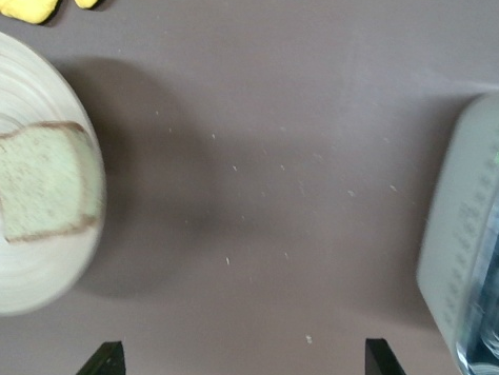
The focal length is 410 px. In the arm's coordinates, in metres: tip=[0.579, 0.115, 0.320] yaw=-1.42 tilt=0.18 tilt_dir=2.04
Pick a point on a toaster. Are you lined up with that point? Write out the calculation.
Toaster: pixel (459, 249)
Going straight down, the gripper lands at: (307, 201)
Error right in the picture: about 0.138 m
Error up in the picture: about -0.016 m
Picture right, in the arm's axes = (cos(yaw), sin(yaw)) = (cos(-1.42), sin(-1.42)) = (0.150, -0.989)
Picture up, in the arm's axes = (-sin(yaw), cos(yaw)) = (0.989, 0.150)
Move = error right * picture right + error up * picture up = 0.138 * (0.150, -0.989) + (-0.016) * (0.989, 0.150) = (0.005, -0.139) m
New position = tip + move = (0.579, 0.115) + (0.005, -0.139) = (0.584, -0.024) m
Length of the move = sqrt(0.005^2 + (-0.139)^2) = 0.139 m
Lined up (within 0.02 m)? 0.139 >= 0.02, so no
